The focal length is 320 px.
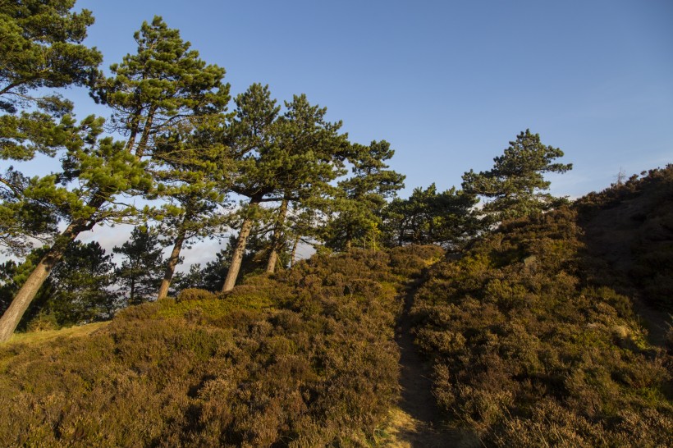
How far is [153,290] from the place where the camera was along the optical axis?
31609 millimetres

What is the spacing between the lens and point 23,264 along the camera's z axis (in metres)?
15.2

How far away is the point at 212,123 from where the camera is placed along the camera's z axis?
1684cm

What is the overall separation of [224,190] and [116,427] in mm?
13746

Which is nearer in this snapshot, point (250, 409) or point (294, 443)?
point (294, 443)

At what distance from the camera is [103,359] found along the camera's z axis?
28.1 feet

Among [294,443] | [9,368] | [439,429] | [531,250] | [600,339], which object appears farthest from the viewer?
[531,250]

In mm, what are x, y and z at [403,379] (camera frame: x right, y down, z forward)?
(1575, 3661, 7477)

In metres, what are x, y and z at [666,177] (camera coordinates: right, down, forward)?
(17.47, -2.46, 16.84)

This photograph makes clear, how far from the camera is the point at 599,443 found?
4.36 meters

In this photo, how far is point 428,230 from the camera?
3328 cm

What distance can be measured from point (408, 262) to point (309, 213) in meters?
6.92

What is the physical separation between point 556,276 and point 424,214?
23523mm

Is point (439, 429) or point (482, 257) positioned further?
point (482, 257)

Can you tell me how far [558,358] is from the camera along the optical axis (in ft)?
22.0

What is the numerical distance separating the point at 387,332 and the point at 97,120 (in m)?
13.8

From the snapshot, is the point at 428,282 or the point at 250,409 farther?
the point at 428,282

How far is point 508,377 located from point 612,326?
3.71 metres

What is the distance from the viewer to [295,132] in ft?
65.7

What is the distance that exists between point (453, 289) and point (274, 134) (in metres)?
13.4

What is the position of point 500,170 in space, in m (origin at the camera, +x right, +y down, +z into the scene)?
(17.00, -5.58, 32.97)

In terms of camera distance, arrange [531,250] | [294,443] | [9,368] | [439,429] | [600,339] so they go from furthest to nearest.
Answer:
[531,250]
[9,368]
[600,339]
[439,429]
[294,443]

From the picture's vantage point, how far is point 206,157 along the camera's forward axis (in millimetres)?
17250
